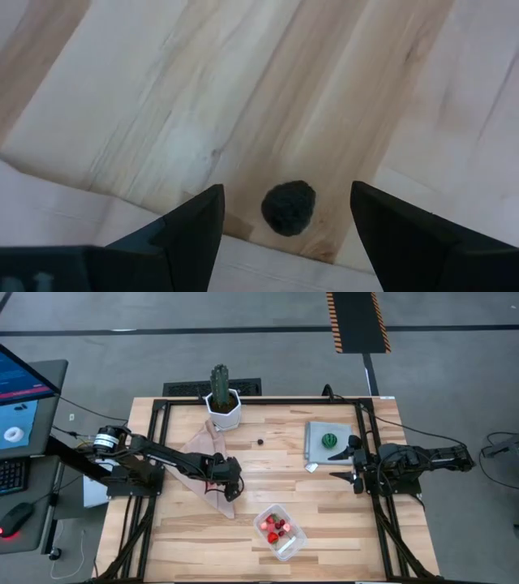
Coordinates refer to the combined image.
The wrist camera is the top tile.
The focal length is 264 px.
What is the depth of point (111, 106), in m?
0.135
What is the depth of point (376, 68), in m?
0.143
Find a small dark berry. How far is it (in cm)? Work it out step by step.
Pixel: (290, 207)
Edges: (288, 182), (288, 236)
Size in the image = 236 − 182 = 54 px
True size ≈ 2.5 cm
Distance = focal length × true size ÷ size in the image = 264 × 2.5 ÷ 54 = 12.2 cm
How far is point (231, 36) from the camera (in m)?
0.141
